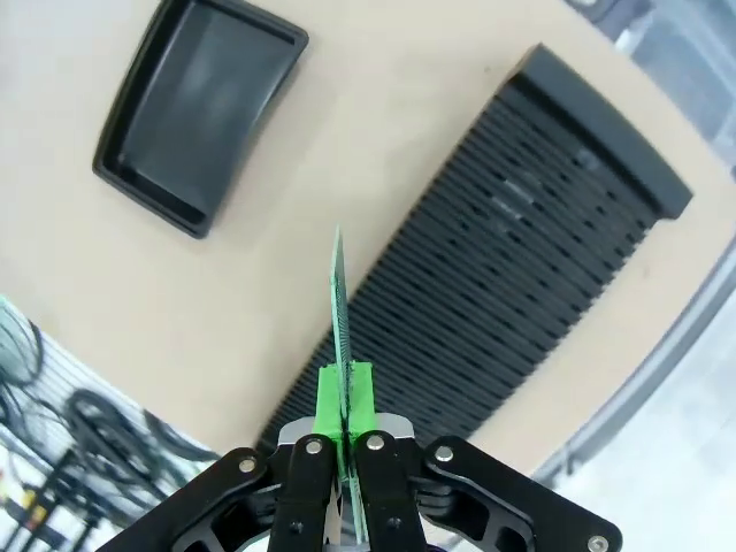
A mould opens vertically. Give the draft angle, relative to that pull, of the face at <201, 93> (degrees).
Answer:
90
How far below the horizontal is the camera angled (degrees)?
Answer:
69
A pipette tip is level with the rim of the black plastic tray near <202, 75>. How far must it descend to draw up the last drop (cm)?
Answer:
2.7
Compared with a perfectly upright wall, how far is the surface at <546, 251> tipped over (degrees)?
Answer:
88
